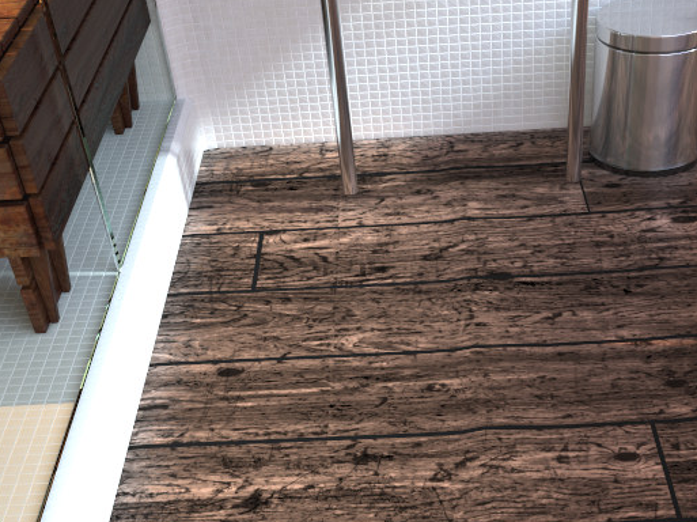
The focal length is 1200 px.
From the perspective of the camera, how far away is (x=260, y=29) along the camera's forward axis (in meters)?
2.44

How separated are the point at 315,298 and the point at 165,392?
0.33 meters

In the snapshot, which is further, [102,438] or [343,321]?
[343,321]

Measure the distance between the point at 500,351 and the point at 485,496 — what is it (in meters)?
0.34

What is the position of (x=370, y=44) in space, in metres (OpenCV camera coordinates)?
(0.04, -0.42, 2.45)

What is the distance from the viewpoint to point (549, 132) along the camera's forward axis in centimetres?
252

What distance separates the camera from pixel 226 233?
2.27m

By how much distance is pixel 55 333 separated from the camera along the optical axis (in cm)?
154

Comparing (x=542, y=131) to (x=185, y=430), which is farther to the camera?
(x=542, y=131)

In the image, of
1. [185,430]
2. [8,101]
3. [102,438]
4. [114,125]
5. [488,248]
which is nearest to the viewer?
[8,101]

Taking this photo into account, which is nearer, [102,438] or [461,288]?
[102,438]

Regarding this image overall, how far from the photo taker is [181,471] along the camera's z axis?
1686 mm

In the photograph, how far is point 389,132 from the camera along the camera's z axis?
8.38 feet

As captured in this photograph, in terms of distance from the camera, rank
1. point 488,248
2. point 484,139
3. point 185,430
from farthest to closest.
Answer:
point 484,139 → point 488,248 → point 185,430

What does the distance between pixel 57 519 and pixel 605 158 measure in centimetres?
135

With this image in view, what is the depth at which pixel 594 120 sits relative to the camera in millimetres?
2350

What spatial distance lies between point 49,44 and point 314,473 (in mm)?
675

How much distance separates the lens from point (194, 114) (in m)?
2.51

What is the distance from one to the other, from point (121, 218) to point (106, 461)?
47 cm

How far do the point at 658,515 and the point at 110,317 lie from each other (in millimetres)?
842

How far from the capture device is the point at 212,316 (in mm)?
2022

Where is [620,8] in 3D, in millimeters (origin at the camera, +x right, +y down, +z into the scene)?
(507, -466, 2292)

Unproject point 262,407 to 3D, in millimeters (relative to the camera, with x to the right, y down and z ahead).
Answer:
(-128, 218, 1795)
